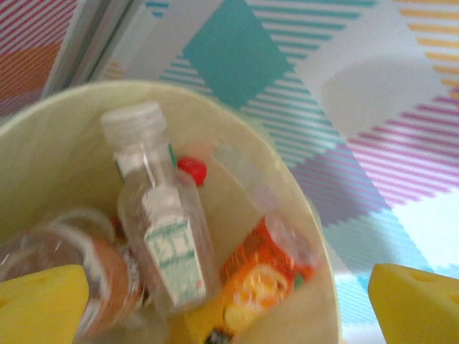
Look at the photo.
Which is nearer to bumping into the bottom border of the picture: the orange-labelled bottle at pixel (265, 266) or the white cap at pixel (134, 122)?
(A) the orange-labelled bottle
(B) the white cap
A
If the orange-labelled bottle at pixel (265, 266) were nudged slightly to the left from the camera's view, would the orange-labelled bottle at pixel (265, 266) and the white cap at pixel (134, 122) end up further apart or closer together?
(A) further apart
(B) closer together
B
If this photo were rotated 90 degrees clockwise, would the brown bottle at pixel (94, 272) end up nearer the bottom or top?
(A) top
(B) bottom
A
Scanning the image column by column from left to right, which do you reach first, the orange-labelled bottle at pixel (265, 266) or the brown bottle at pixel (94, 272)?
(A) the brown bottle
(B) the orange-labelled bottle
A
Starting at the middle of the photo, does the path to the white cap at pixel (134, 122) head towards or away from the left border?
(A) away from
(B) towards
B
